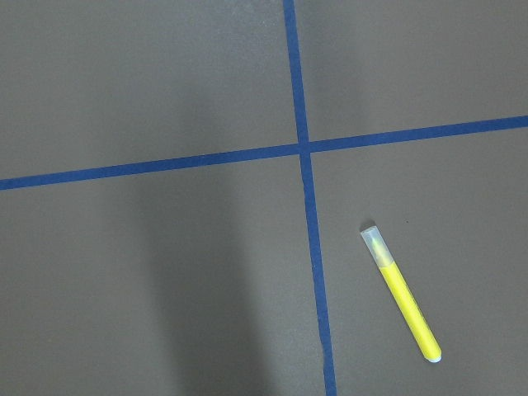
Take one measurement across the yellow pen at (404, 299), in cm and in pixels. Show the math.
Physical size: about 13.7 cm
Edges: (368, 228), (436, 361)
Size in pixels = sqrt((436 - 368)^2 + (361 - 228)^2) = 149 px
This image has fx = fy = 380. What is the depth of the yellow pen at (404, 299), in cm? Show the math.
Depth = focal length * physical size / size in pixels = 380 * 13.7 / 149 = 34.9 cm
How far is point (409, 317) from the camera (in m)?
0.35
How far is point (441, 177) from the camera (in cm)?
34.8
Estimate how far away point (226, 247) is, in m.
0.36
